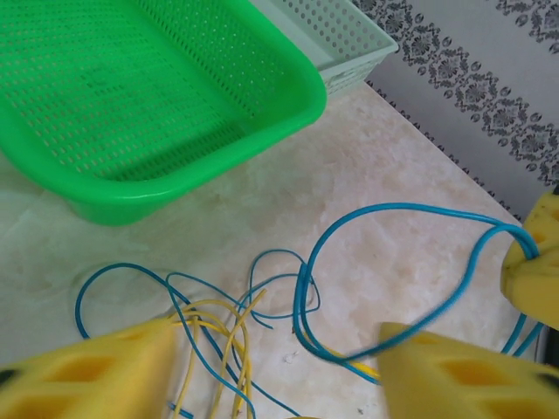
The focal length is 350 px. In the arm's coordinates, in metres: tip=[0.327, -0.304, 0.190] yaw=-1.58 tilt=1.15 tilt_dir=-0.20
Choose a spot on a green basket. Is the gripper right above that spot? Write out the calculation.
Green basket: at (133, 99)
Spot straight below the gripper: (167, 414)
Error right in the picture: about -0.090 m
Error up in the picture: about 0.267 m
Picture right, in the arm's axes = (cos(yaw), sin(yaw)) = (cos(-1.58), sin(-1.58)) = (-0.009, -1.000)
Picture up, in the arm's axes = (-sin(yaw), cos(yaw)) = (1.000, -0.009)
Move = error right * picture right + error up * picture up = -0.090 * (-0.009, -1.000) + 0.267 * (1.000, -0.009) = (0.268, 0.088) m
New position = tip + move = (0.327, -0.304) + (0.268, 0.088) = (0.595, -0.216) m
Length of the move = sqrt(0.268^2 + 0.088^2) = 0.282 m
Lined up (within 0.02 m)? 0.282 >= 0.02, so no
